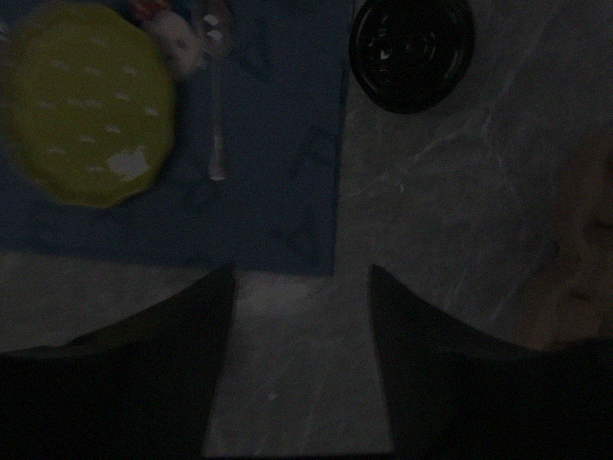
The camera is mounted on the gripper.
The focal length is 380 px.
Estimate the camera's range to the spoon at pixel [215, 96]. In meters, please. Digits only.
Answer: 0.365
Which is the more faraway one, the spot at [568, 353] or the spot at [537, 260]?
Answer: spot at [537, 260]
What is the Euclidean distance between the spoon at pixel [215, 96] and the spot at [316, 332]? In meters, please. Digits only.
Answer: 0.258
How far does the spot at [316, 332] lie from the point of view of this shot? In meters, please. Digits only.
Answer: 0.394
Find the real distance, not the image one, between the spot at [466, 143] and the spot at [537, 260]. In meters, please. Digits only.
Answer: 0.129
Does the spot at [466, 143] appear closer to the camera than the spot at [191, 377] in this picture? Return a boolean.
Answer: False
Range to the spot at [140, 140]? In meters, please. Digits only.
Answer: 0.377
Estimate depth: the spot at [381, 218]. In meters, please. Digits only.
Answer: 0.366
